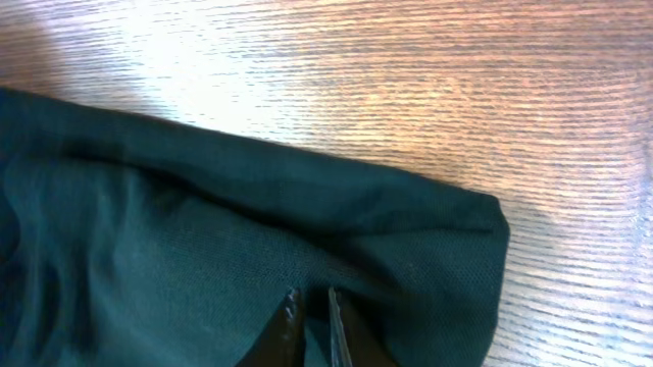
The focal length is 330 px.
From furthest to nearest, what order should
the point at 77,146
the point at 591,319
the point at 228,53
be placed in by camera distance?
the point at 77,146 > the point at 228,53 > the point at 591,319

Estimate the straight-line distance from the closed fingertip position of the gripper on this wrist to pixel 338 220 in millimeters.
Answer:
40

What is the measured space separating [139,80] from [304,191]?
3.84 inches

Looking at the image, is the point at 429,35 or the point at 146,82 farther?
the point at 146,82

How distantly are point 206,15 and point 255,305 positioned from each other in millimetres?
122

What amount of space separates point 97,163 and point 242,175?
7.6 centimetres

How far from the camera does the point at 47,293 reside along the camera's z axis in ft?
0.547

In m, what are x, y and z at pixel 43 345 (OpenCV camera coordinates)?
(-0.144, 0.084, 0.169)

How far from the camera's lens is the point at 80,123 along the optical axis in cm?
16.0

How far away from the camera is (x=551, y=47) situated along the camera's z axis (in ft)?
0.356

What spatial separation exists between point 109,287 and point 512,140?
0.182 metres

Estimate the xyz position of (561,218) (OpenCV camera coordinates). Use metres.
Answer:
(0.081, 0.012, 0.111)

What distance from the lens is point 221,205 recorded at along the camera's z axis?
0.143m

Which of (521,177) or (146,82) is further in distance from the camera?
(146,82)

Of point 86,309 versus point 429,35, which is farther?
point 86,309

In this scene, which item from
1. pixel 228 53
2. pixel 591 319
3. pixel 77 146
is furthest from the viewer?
pixel 77 146

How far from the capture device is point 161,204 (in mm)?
141

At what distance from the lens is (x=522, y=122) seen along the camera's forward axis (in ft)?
0.369

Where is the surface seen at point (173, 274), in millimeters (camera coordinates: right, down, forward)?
(-59, 37, 131)

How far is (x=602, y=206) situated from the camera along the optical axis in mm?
108

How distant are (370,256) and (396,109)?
0.055 m

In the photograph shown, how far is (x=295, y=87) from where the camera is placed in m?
0.134

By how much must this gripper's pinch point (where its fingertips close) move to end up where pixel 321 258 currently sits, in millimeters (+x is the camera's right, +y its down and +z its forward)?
(0, -8, 24)

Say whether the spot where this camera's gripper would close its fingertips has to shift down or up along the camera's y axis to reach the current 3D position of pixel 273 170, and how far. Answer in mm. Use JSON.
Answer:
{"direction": "up", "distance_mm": 40}

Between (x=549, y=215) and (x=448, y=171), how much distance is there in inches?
1.42

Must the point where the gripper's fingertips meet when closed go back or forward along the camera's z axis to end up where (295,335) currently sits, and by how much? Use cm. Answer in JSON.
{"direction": "back", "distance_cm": 2.8}

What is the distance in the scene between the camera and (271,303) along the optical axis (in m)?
0.118
